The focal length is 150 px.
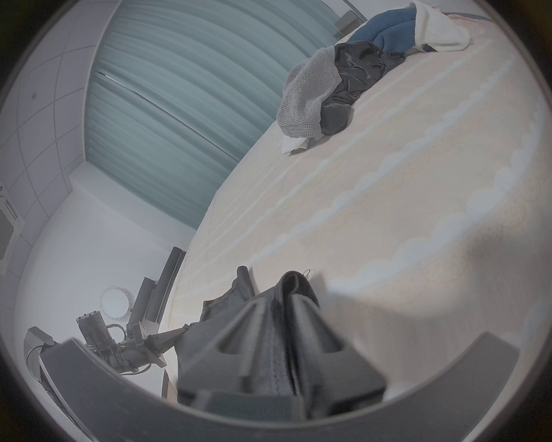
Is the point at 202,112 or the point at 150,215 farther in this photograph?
the point at 150,215

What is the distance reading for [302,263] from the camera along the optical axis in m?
0.140

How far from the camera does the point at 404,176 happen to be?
9.4 centimetres

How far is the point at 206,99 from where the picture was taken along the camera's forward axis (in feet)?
3.545

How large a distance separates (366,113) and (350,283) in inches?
9.19

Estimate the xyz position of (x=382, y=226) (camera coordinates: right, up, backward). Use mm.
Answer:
(78, -4, -95)

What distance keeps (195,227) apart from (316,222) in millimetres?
2793

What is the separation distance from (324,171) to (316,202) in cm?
5.0

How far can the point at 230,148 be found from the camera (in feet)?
4.803

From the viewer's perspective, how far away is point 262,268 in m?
0.186

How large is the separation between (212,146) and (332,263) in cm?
173.4

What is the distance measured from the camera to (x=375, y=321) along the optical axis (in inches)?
2.69

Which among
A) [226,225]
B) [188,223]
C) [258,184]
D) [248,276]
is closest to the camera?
[248,276]

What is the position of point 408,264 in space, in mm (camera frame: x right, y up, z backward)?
(81, -26, -70)

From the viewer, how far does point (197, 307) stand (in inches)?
12.08

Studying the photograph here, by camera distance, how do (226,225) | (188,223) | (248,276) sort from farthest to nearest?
(188,223), (226,225), (248,276)

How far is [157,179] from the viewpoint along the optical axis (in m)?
1.745

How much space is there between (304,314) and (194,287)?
18.09 inches

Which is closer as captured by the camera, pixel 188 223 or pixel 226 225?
pixel 226 225

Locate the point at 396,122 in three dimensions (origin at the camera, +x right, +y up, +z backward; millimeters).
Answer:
(137, 112, -119)

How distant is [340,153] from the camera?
0.579 feet

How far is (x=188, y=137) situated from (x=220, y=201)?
1129 mm
